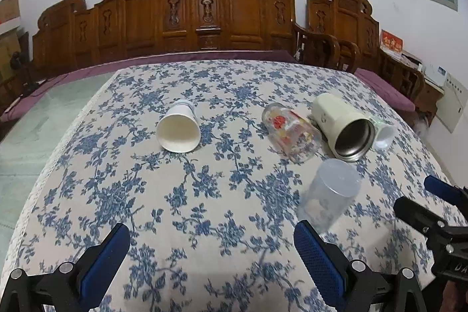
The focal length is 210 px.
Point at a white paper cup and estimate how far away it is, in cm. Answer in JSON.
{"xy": [178, 130], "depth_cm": 31.1}
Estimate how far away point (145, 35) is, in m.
1.13
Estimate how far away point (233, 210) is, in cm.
25.9
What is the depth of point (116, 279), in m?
0.19
